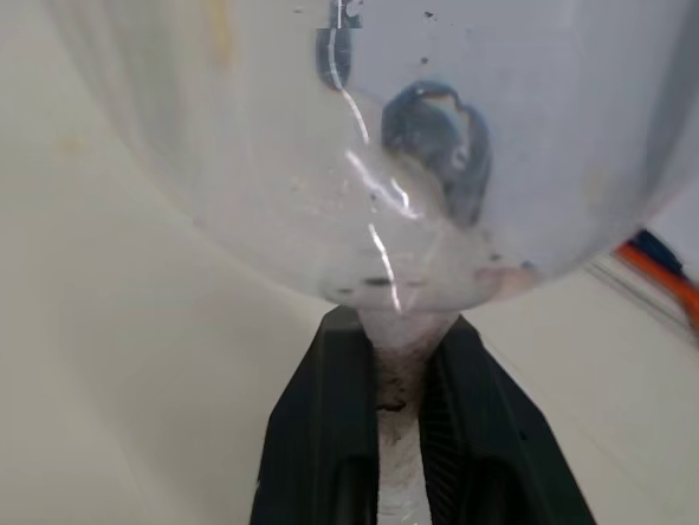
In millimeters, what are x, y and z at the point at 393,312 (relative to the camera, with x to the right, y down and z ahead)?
(6, 7, 66)

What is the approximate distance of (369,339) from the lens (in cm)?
7.2

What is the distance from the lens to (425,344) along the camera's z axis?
7.1cm

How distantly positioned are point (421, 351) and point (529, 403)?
1.8 cm

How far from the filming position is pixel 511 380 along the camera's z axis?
3.02 inches

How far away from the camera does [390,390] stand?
0.262 ft

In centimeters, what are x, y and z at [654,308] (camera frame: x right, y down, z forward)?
(24.5, 3.7, 37.6)

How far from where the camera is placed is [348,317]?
0.074 meters

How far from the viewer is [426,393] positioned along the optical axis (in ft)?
0.241

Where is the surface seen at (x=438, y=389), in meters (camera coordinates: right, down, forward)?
(0.013, 0.019, 0.069)

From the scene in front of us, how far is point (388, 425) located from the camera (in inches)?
3.14

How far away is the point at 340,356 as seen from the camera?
2.69 inches

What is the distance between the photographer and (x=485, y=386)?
6.7 centimetres
